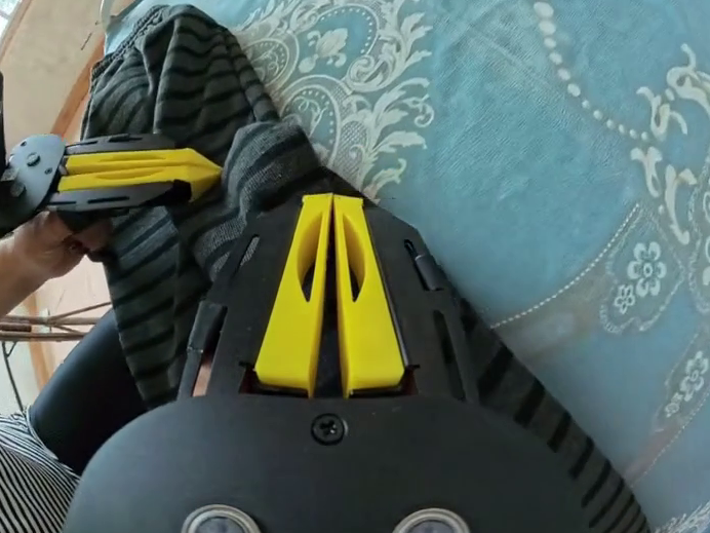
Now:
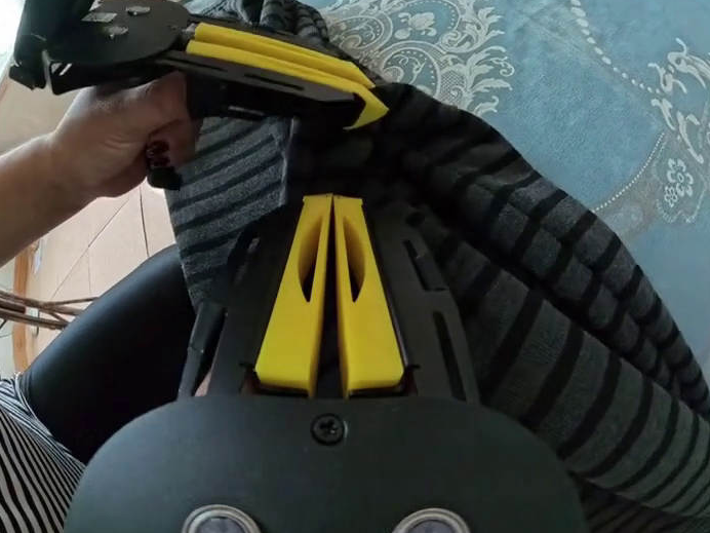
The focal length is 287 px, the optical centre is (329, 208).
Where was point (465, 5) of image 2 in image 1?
[387, 13]
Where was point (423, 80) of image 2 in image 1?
[320, 135]
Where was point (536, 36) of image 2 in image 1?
[475, 56]
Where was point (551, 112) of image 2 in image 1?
[473, 182]
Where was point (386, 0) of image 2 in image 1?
[297, 13]
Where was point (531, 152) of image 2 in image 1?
[434, 243]
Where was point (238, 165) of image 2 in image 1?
[149, 244]
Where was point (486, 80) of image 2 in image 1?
[395, 134]
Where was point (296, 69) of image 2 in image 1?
moved
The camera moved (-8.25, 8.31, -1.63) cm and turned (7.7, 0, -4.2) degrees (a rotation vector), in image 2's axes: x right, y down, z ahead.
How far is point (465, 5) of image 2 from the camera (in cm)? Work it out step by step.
Match in image 1: (387, 13)
Lens distortion: too large to triangulate
Depth by eye ≈ 23.2 cm
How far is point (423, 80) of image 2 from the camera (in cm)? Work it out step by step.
Match in image 1: (320, 135)
Lens distortion: too large to triangulate
Depth by eye ≈ 22.1 cm
